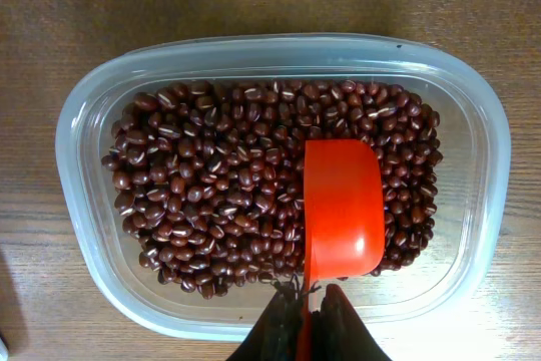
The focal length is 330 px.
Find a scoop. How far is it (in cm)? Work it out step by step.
Pixel: (342, 175)
Endpoints: (344, 139), (344, 276)
Size in the image = 276 - 139 = 137 px
True size ≈ 5.1 cm
Distance = focal length * true size / size in the image = 330 * 5.1 / 137 = 12.3 cm
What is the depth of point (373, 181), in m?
0.12
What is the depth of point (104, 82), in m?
0.11
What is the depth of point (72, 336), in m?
0.23
